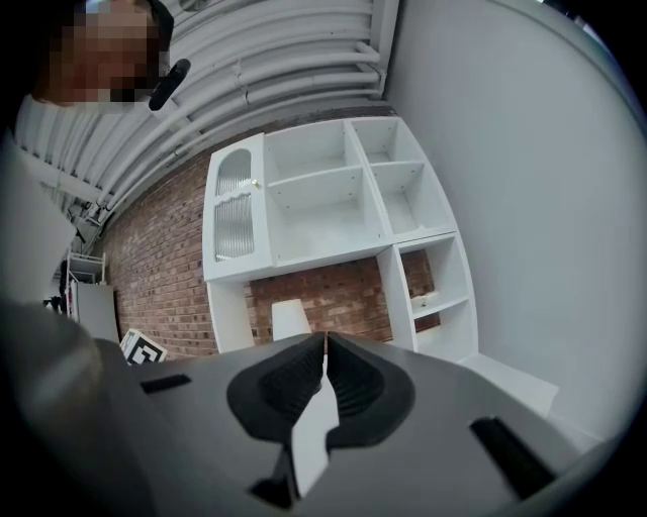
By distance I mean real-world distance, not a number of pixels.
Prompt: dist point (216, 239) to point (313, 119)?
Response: approximately 121.9 centimetres

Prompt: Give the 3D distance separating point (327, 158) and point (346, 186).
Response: approximately 32.9 centimetres

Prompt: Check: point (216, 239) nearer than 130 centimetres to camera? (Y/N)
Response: Y

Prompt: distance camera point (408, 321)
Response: approximately 45.9 centimetres

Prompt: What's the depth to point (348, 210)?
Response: approximately 77.3 centimetres

